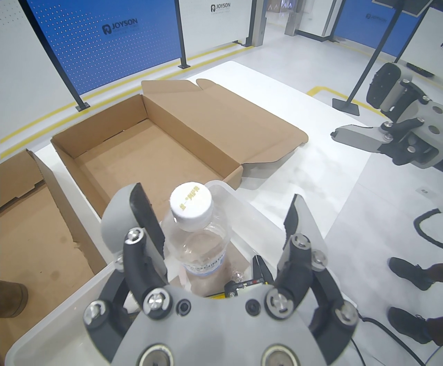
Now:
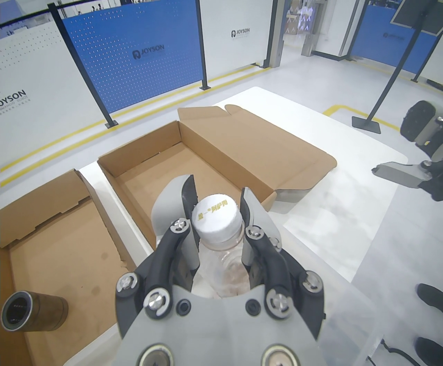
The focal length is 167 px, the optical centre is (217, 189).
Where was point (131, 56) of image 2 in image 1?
[101, 31]
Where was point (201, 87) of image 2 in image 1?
[180, 65]
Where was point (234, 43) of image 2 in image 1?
[214, 18]
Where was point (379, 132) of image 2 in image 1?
[358, 114]
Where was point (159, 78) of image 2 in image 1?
[133, 56]
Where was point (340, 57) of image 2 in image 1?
[323, 38]
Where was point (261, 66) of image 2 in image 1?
[244, 44]
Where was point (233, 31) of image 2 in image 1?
[213, 5]
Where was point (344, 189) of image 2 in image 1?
[314, 164]
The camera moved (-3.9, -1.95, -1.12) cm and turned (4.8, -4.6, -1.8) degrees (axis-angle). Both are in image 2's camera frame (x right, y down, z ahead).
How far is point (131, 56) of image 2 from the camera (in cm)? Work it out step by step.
Same point in image 1: (101, 31)
Lens distortion: too large to triangulate
Depth ≈ 176.4 cm
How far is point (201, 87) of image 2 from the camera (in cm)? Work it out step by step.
Same point in image 1: (180, 65)
Lens distortion: too large to triangulate
Depth ≈ 254.2 cm
